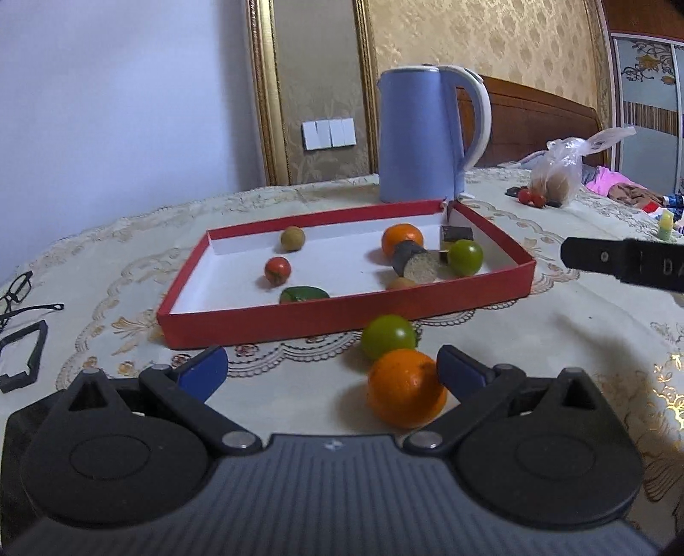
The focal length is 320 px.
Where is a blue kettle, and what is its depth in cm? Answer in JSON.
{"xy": [423, 161], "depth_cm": 45.5}
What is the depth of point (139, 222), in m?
0.59
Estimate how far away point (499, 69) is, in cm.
115.8
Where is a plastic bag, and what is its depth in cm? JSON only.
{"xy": [556, 174], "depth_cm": 43.1}
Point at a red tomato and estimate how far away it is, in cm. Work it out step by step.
Location: (276, 271)
Edge pixels: (266, 277), (289, 263)
Size in the image = sqrt((289 - 266)**2 + (277 - 263)**2) = 27 px
Physical size ~ 2.6 cm
Distance = focal length * physical size / size in the image = 320 * 2.6 / 27 = 30.8 cm
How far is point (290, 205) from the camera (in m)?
0.56
